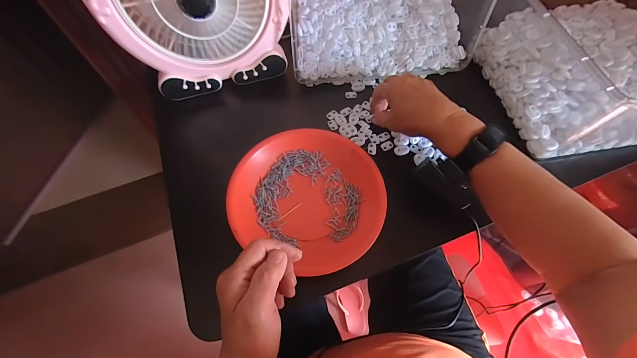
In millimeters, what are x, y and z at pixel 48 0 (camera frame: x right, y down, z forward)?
(-368, -244, 383)

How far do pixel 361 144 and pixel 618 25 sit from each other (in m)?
0.443

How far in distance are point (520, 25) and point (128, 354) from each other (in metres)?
1.993

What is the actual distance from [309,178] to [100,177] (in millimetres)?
1423

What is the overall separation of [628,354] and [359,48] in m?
0.457

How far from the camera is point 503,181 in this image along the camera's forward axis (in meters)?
0.300

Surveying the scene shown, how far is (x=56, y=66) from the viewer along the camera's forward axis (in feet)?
3.626

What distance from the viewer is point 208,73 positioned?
0.430m

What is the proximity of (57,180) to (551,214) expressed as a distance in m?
1.666

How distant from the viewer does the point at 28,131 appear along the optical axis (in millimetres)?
1128

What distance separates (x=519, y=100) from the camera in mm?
423

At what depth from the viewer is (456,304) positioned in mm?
476

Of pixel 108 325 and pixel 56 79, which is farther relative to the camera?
pixel 108 325

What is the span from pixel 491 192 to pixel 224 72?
407 mm

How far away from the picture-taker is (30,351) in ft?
3.538

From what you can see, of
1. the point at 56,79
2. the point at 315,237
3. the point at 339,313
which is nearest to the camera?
the point at 315,237

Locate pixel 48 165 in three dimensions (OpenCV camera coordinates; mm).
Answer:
(-1195, -60, 1241)

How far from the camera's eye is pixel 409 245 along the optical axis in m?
0.386

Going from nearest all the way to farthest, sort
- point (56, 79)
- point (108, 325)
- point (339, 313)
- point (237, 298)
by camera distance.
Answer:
point (237, 298) → point (339, 313) → point (56, 79) → point (108, 325)

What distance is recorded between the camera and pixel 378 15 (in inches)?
18.76

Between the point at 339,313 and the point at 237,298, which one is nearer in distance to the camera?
the point at 237,298

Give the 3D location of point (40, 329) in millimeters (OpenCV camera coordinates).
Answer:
(-1094, 593, 1104)

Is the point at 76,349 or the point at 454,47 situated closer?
the point at 454,47
